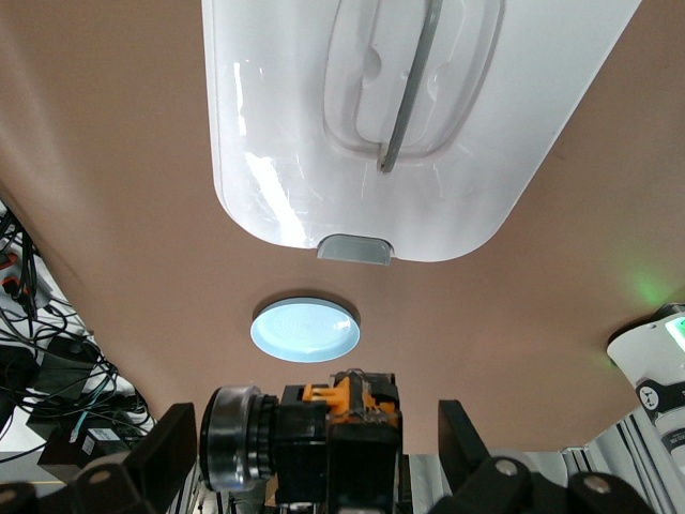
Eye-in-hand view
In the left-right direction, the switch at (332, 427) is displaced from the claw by 6 mm to the right.
